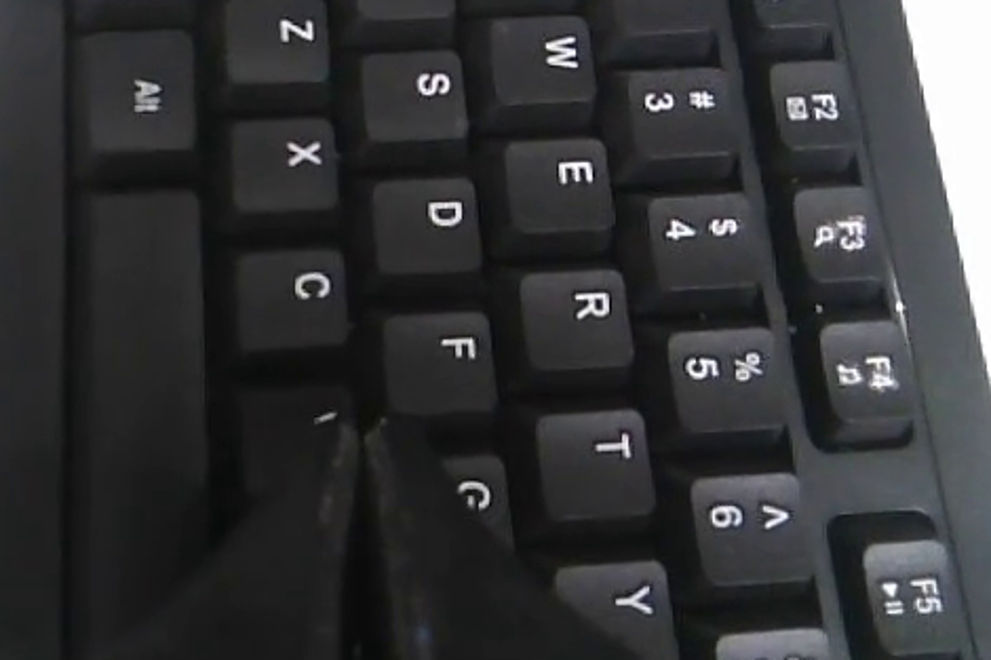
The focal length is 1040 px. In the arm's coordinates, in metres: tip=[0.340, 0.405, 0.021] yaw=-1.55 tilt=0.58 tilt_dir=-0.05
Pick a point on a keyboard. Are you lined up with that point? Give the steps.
Keyboard: pixel (496, 123)
Spot straight below the gripper: (352, 547)
Offset right in the image ≈ 0.020 m
Offset up in the image ≈ 0.059 m
Image right, in the arm's axes = (cos(yaw), sin(yaw)) = (cos(-1.55), sin(-1.55)) = (0.021, -1.000)
Image up, in the arm's axes = (-sin(yaw), cos(yaw)) = (1.000, 0.021)
Move = offset right × image right + offset up × image up = 0.020 × (0.021, -1.000) + 0.059 × (1.000, 0.021) = (0.059, -0.019) m
Goal = tip + move = (0.340, 0.405) + (0.059, -0.019) = (0.399, 0.386) m
Length of the move = √(0.059² + (-0.019)²) = 0.062 m
Lined up (within 0.02 m)? 0.062 ≥ 0.02, so no
